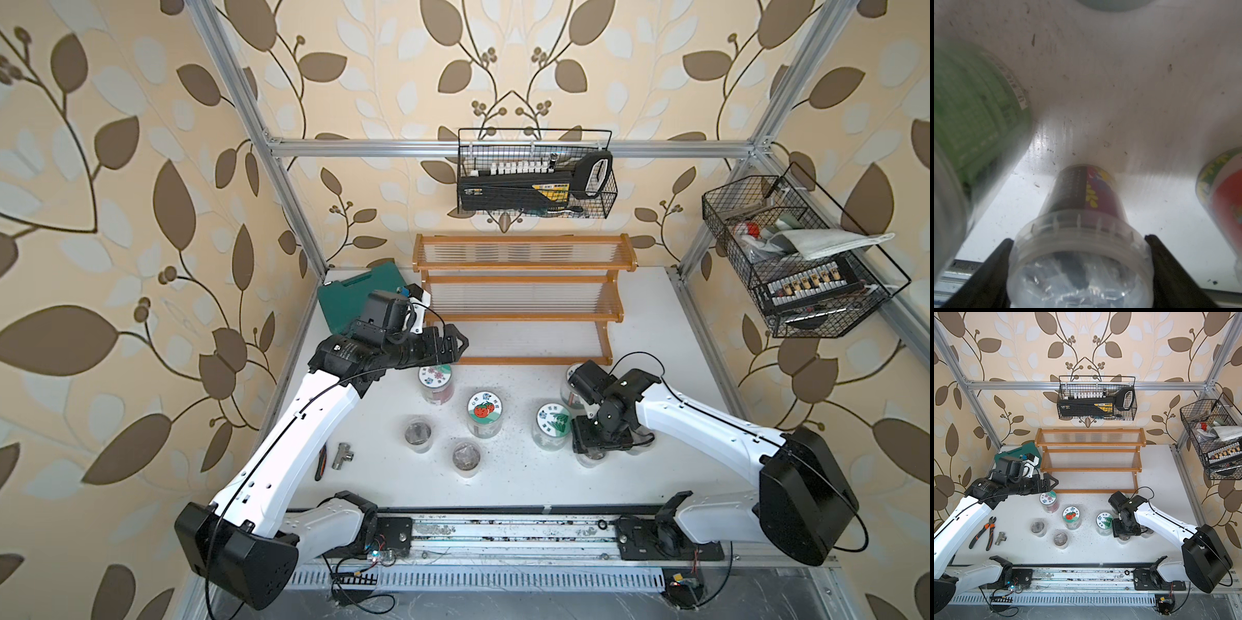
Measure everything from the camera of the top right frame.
distance camera to the spot at pixel (1184, 239):
16.3 centimeters
more remote of the small seed container seen at (1082, 197) and the spot at pixel (961, 265):
the spot at pixel (961, 265)
the spot at pixel (1136, 292) depth estimate:
6.6 centimeters
viewer distance to the spot at pixel (1238, 50):
9.8 centimeters
the spot at pixel (1121, 138) camera distance:
11.8 centimeters
